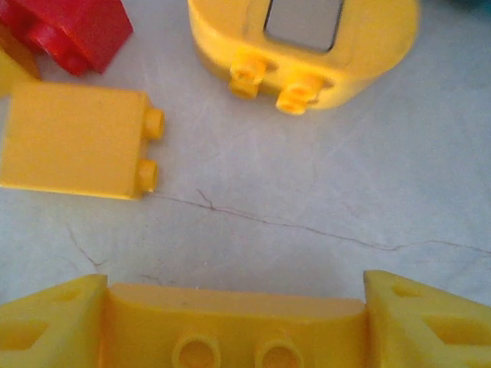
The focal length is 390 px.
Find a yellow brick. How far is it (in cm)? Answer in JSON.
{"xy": [75, 141], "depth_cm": 10.9}
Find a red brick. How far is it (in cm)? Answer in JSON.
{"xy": [55, 0], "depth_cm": 9.9}
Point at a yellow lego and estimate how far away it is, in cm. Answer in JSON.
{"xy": [234, 345], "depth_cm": 7.2}
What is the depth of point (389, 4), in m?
0.103
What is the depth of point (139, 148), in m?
0.111
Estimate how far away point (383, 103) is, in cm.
13.1
